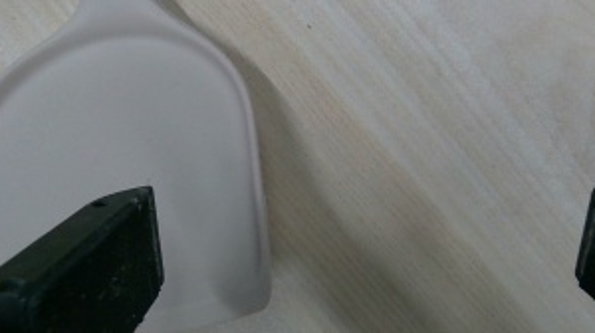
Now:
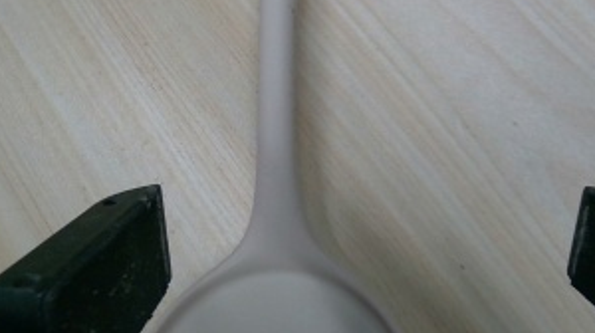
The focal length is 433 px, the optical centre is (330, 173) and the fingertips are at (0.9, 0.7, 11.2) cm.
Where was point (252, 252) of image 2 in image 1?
[89, 18]
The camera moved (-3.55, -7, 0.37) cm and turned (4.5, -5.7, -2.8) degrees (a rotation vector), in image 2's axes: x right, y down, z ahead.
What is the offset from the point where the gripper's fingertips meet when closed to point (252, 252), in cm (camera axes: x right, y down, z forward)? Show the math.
Match in image 1: (89, 18)
Lens distortion: small
Without the rotation = (89, 18) rotated by (-4.5, 5.7, 2.8) degrees = (154, 52)
Shift in y = 52 − 252 = -200 px
Pixels from centre = 52 − 173 = -121 px
Depth = (focal length × move down − pixels from centre × move ahead) ÷ shift = (433 × (-7) − (-121) × 0.37) ÷ (-200) = (-3031 − (-44.77)) ÷ (-200) = -2986.23 ÷ (-200) = 14.9 cm
Right of the camera = (x − centre x) × depth ÷ focal length = (252 − 330) × 14.9 ÷ 433 = -2.7 cm
Down from the camera = (y − centre y) × depth ÷ focal length = (252 − 173) × 14.9 ÷ 433 = 2.7 cm
From the fingertips = (right, down, depth) − fingertips = (-2.7, 2.7, 14.9) − (0.9, 0.7, 11.2) = (-3.6, 2.0, 3.7) cm
If I closed now, would that point be between the fingertips? no
